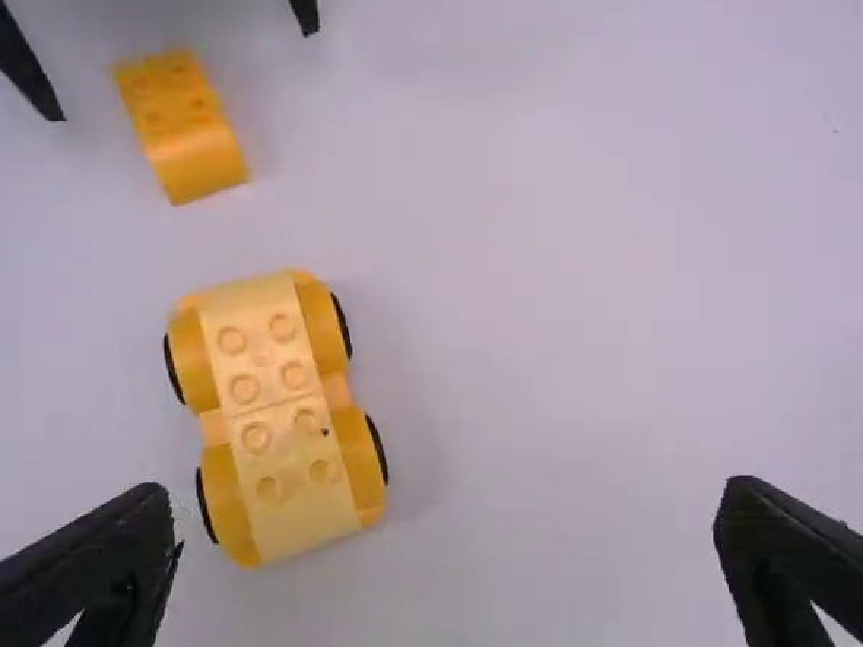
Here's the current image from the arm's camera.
Question: If the wrist camera rolled 180 degrees about its lens axis, on which side of the wheel at 373,428 would the curved yellow plastic block at 181,124 appear, right or left?
Answer: right

Question: Which side of the curved yellow plastic block at 181,124, left or right in the camera view, faces away from the wheel at 373,428?
Answer: left

